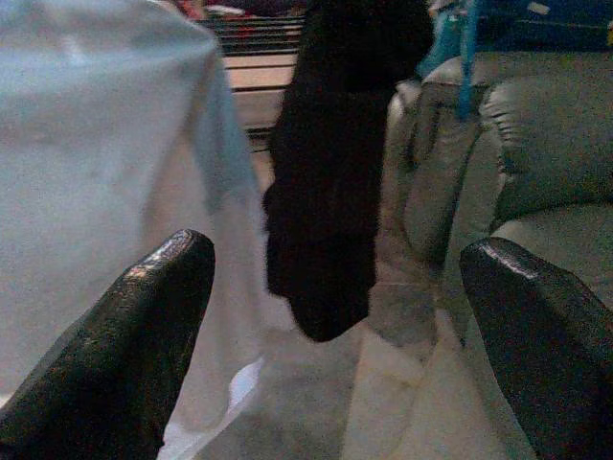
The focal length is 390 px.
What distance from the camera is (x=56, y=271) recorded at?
0.324 m

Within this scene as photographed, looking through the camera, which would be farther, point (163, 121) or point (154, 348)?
point (163, 121)

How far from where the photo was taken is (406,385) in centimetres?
80.1

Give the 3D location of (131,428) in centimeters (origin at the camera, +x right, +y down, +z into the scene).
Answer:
(-2.9, 3.3, 6.2)

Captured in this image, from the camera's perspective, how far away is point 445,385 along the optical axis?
0.804m

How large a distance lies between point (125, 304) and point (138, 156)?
344mm

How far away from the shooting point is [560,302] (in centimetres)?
6.8

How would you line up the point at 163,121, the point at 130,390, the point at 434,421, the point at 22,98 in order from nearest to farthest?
the point at 130,390 → the point at 22,98 → the point at 163,121 → the point at 434,421

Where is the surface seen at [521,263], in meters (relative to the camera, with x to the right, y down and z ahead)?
(0.045, 0.008, 0.081)

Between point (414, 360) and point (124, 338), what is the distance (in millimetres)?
865

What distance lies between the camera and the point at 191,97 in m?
0.417

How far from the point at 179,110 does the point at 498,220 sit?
49.9 cm

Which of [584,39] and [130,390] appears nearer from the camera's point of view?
[130,390]

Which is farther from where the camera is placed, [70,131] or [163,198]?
[163,198]

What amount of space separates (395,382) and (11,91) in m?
0.784

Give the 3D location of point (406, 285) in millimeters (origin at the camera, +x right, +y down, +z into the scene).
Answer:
(250, 150, 982)

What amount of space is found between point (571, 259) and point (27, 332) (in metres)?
0.612

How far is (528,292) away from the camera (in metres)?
0.074

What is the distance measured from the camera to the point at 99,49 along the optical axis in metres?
0.323

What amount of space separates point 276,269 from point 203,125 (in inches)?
7.88

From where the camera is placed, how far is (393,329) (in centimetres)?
89.0

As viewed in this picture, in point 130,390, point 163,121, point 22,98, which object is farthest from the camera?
point 163,121

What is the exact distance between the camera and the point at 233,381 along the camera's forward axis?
69.3 centimetres
